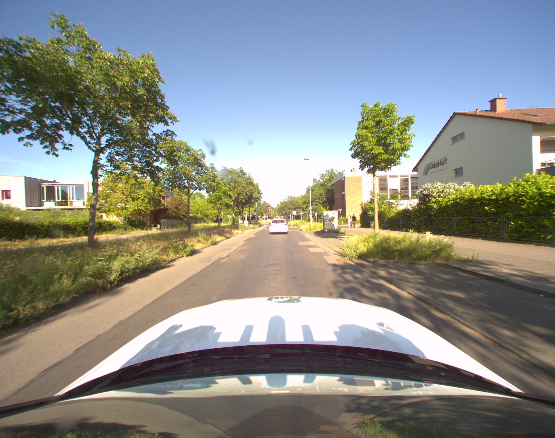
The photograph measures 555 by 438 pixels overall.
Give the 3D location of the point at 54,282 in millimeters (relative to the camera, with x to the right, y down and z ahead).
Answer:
(-4772, 1343, 4361)

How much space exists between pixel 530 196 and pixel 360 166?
637cm

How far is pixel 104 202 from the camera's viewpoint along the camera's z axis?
855 inches

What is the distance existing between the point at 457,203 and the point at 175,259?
14461 mm

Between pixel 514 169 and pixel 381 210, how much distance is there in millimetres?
9348

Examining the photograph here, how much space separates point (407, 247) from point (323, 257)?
282 cm

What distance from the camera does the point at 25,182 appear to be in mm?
28273

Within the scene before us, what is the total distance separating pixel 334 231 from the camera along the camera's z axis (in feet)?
61.0

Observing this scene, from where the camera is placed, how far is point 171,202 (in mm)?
34243

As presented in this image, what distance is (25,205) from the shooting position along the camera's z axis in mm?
28269

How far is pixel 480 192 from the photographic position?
32.9 ft

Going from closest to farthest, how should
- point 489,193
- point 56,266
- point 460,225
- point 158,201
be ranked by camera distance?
1. point 56,266
2. point 489,193
3. point 460,225
4. point 158,201

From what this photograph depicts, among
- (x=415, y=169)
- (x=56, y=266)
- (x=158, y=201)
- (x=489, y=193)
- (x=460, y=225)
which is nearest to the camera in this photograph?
(x=56, y=266)

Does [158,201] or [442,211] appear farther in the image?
[158,201]

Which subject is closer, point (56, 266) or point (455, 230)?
point (56, 266)

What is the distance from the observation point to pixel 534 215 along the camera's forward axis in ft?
25.9

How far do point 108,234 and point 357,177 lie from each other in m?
39.8

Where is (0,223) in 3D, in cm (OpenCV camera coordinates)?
(-1631, 35, 1205)

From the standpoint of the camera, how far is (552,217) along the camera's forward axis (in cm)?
745

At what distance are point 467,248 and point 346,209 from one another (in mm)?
34697

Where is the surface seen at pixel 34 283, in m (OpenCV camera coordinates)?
(-5.17, 1.37, 4.34)

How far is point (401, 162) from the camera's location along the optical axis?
8.93 m

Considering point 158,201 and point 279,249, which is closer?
point 279,249
